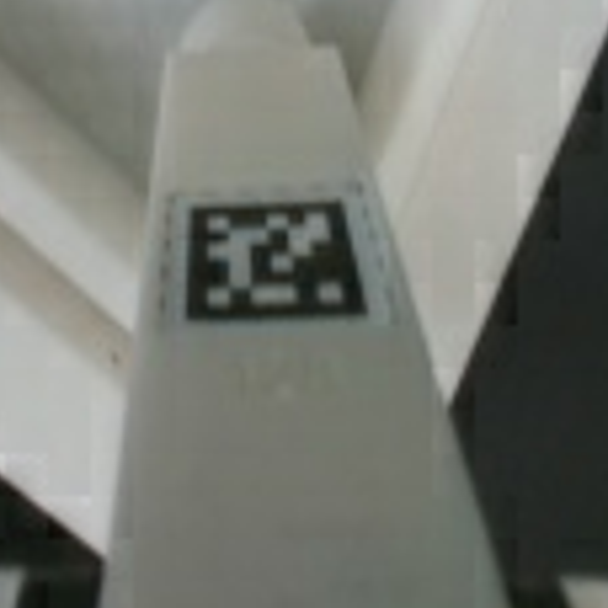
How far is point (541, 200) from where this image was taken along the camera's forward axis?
0.635ft

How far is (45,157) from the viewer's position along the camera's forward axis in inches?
6.25

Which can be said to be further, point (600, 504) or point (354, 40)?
point (600, 504)

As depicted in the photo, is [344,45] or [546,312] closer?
[344,45]

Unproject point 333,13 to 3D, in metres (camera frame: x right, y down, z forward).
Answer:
(0.006, -0.034, 0.176)

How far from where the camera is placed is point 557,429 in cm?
20.8

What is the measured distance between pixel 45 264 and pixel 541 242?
0.360 ft

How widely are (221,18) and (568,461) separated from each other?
0.10 metres

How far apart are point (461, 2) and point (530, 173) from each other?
24 mm

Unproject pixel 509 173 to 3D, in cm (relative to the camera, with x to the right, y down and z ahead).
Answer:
(3.8, -1.4, 16.0)

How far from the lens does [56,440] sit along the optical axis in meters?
0.16

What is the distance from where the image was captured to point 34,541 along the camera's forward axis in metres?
0.20

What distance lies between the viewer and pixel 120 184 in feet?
0.57

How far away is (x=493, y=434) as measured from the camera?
0.676 ft

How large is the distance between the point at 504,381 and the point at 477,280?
0.04 meters

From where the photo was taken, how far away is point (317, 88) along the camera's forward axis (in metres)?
0.13

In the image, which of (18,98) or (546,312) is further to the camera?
(546,312)

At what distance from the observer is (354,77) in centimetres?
18.0

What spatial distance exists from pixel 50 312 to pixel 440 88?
0.252 ft

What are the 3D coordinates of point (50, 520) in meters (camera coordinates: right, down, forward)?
(-0.060, 0.029, 0.199)

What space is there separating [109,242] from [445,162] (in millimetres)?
63
